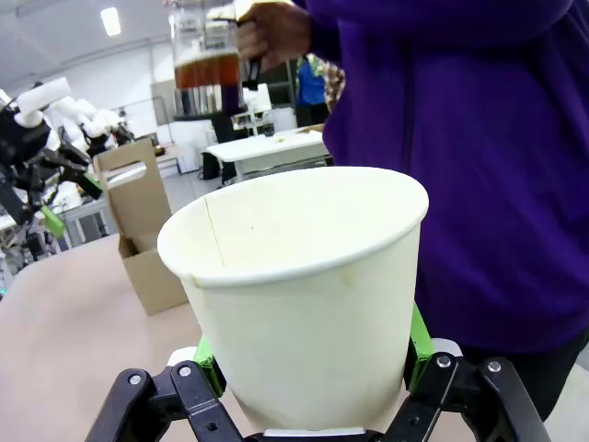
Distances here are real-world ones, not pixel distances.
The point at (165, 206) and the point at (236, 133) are 4.55 meters apart.
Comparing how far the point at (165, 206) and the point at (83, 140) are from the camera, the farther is the point at (83, 140).
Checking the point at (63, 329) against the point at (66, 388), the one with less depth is the point at (66, 388).
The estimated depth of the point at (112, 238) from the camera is 0.73 meters.
